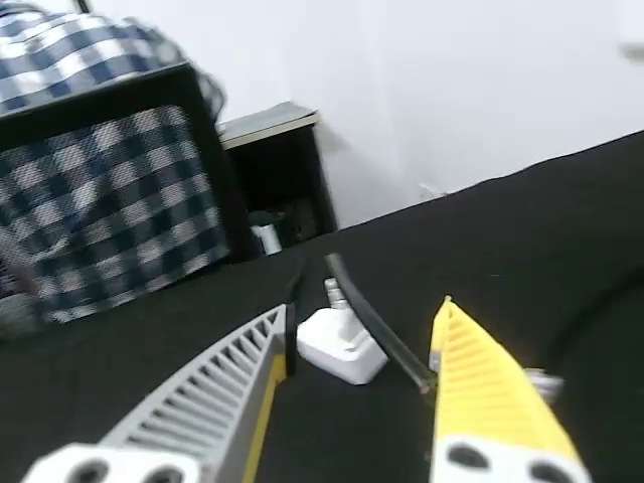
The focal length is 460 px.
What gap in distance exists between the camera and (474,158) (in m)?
1.245

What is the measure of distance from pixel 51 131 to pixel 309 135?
1.072 m

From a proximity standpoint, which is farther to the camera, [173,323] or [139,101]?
[139,101]

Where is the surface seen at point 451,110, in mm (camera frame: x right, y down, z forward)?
(388, -349, 1263)

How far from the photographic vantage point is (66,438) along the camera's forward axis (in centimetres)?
25.3

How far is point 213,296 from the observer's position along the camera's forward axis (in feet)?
1.181

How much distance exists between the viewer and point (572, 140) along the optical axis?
0.910 meters

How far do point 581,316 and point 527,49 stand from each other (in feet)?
2.820

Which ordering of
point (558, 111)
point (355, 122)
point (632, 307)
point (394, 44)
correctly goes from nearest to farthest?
point (632, 307), point (558, 111), point (394, 44), point (355, 122)

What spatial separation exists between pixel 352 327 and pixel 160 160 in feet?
1.250

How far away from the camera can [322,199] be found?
1578mm

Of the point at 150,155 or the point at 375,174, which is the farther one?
the point at 375,174

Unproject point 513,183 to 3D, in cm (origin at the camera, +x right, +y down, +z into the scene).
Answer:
(18.1, -4.7, 40.9)

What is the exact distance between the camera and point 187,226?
57.5 cm

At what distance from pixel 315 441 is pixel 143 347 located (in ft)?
0.537

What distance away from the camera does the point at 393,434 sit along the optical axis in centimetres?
20.1

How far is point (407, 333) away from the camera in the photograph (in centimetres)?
26.2
